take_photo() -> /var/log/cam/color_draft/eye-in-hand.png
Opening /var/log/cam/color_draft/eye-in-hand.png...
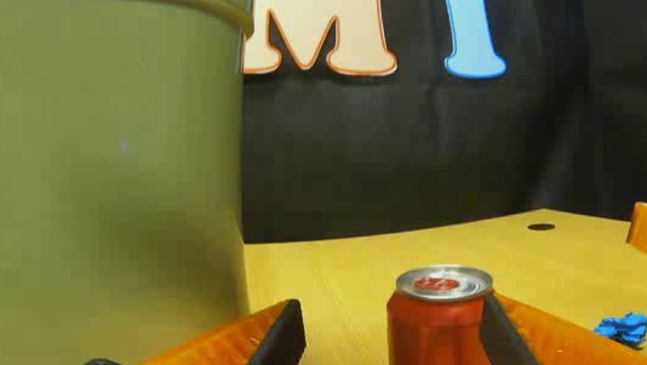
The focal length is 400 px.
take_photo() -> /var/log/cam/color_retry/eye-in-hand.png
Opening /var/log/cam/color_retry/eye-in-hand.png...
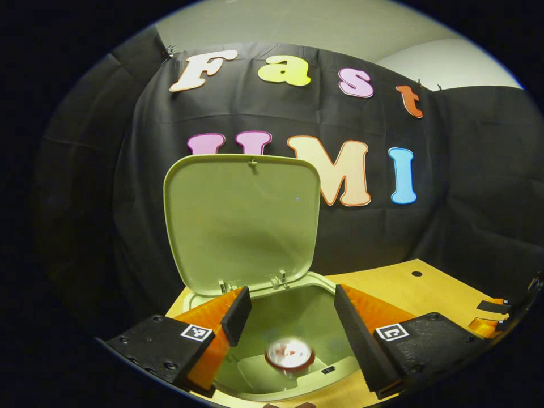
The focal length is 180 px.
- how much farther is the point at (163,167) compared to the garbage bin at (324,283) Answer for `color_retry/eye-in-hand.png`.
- Close to 32.9 cm.
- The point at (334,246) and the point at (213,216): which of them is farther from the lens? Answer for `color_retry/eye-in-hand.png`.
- The point at (334,246), I'd say.
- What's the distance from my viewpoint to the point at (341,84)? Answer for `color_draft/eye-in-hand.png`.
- The point at (341,84) sits about 68.5 cm away.
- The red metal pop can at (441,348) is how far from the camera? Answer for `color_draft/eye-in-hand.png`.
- The camera is 17.2 cm from the red metal pop can at (441,348).
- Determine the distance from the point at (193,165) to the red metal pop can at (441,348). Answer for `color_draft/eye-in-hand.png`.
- Approximately 15.1 cm.
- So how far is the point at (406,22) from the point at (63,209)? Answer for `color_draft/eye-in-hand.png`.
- Roughly 75.4 cm in a straight line.
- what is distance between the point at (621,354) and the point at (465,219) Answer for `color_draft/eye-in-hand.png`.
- Approximately 74.0 cm.
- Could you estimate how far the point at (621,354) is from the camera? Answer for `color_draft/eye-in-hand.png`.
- That's 7.4 cm.
